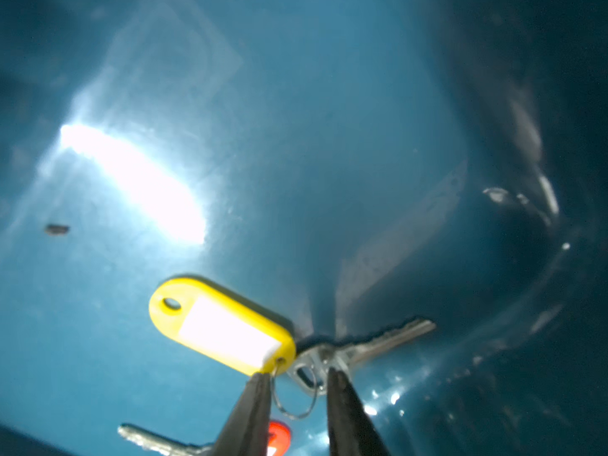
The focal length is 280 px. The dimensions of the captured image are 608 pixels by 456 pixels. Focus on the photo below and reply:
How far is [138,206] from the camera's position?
0.072 m

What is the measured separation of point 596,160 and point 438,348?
0.067 m

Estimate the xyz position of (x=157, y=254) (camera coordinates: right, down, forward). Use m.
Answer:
(-0.041, 0.007, 0.078)

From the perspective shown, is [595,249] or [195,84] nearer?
[195,84]

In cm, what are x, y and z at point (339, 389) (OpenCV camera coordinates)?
(1.0, 4.4, 8.3)

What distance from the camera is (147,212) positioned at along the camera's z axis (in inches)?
2.87

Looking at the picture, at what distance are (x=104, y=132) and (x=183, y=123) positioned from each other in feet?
0.060

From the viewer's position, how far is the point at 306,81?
62mm

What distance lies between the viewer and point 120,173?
0.068 m

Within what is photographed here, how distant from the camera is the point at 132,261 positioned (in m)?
0.079

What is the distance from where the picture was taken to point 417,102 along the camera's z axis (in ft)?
0.214

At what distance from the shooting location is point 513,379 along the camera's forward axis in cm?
9.4

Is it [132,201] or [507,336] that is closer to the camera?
[132,201]

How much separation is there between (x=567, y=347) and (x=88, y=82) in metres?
0.146

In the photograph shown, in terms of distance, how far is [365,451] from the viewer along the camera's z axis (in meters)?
0.062

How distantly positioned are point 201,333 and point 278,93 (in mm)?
70

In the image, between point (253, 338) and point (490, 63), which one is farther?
point (253, 338)

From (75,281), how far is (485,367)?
0.134 m

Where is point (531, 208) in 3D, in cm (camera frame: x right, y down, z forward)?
(6.2, -0.5, 7.8)

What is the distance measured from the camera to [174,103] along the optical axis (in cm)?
6.3
